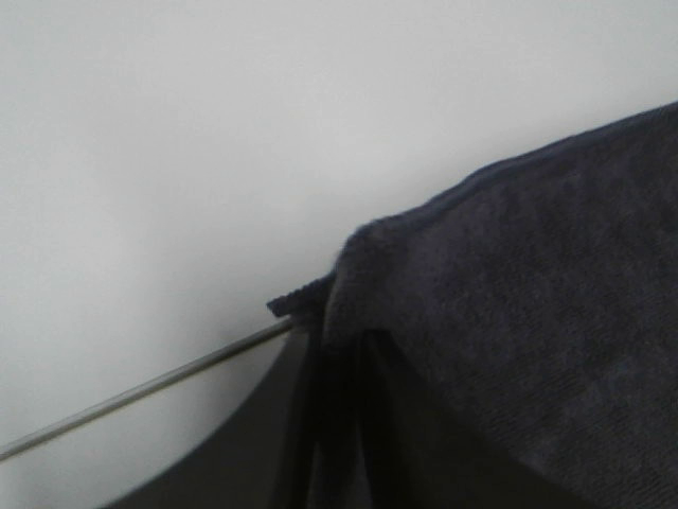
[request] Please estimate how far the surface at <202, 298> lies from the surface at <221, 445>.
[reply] around 11.2 centimeters
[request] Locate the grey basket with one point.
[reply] no grey basket in this image
